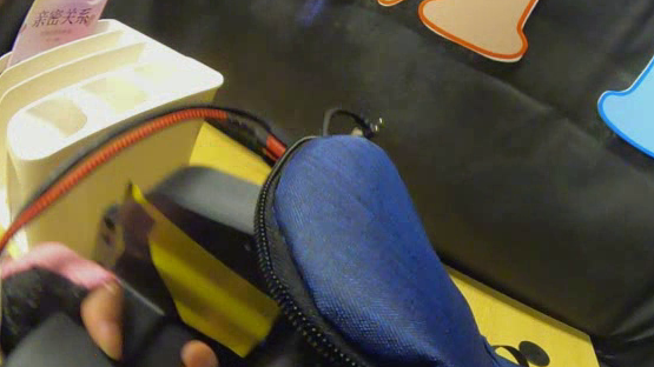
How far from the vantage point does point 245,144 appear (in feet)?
2.089

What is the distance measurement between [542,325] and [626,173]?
0.278m

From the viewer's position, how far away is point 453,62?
404mm

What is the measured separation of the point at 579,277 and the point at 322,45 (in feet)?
1.641

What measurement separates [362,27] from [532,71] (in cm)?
22.1

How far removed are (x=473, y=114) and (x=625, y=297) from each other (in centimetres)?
35.9

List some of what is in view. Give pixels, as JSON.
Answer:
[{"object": "pink-topped book", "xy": [58, 15]}, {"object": "white shelf", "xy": [80, 107]}, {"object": "red-and-black cable", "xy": [92, 160]}]

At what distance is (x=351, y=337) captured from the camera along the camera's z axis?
9.2cm

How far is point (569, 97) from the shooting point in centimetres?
34.6

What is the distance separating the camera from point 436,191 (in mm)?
467

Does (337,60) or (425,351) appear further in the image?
(337,60)

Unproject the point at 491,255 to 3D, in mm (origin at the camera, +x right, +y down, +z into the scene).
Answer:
(216, 110, 456)

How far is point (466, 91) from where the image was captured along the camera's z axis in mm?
407

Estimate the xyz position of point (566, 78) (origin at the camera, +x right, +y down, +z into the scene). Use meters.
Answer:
(0.250, -0.143, 0.342)

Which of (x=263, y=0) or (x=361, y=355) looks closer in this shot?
(x=361, y=355)

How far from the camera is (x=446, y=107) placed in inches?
16.76

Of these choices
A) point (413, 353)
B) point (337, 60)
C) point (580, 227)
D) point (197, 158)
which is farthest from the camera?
point (197, 158)

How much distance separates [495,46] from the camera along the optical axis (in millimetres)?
372
